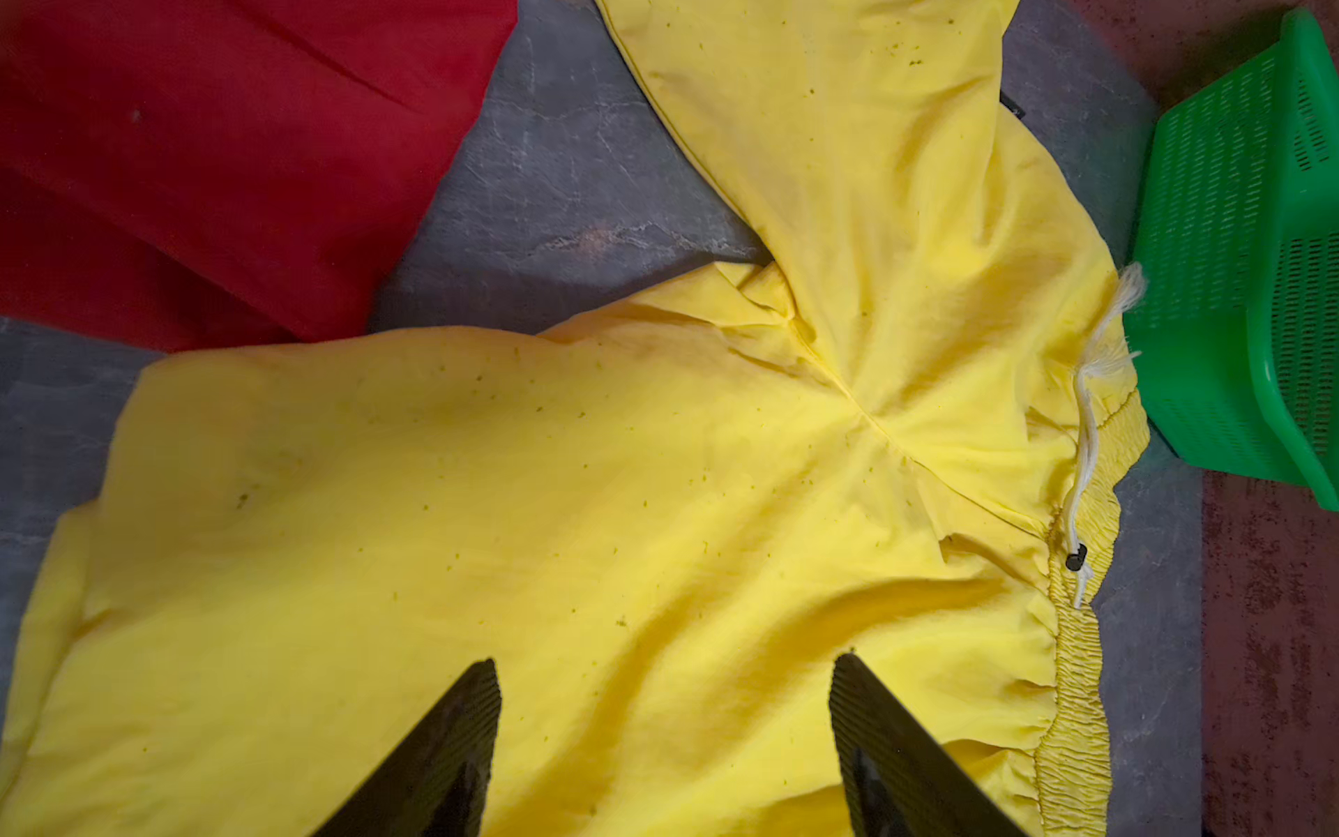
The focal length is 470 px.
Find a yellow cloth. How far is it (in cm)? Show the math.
Location: (746, 478)
Edge pixels: (121, 418), (1077, 418)
Apparent size = 1077 − 121 = 956 px
Actual size ≈ 47.3 cm
Depth = focal length × actual size / apparent size = 470 × 47.3 / 956 = 23.3 cm
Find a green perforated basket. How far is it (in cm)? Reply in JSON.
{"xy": [1220, 248], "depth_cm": 37.5}
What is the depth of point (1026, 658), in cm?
29.9
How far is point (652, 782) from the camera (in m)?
0.185
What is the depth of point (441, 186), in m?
0.179
